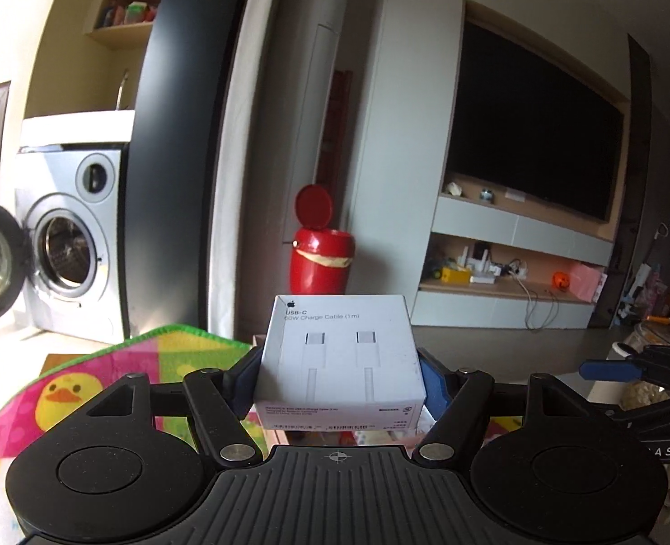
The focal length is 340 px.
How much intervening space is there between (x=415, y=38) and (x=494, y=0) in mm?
674

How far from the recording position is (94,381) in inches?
12.56

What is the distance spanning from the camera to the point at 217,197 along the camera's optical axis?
3.657 ft

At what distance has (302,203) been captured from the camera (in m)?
1.383

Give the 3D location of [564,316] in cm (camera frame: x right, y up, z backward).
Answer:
(171.1, -32.9, -209.1)

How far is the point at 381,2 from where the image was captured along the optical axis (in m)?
1.341

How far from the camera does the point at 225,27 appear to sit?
3.008 feet

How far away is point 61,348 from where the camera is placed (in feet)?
3.490

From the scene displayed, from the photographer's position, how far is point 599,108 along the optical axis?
5.650 ft

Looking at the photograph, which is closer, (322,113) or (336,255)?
(336,255)

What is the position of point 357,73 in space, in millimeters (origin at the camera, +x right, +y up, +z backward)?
(121, 1097, -1639)

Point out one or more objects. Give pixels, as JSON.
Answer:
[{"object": "white USB-C cable box", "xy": [339, 358]}]

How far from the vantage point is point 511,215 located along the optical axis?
5.891 ft

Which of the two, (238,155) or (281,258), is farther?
(281,258)

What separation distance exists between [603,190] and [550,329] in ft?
3.825

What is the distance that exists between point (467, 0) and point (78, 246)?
2.363 m

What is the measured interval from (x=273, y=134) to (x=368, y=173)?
533 millimetres

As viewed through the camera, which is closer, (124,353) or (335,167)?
(124,353)
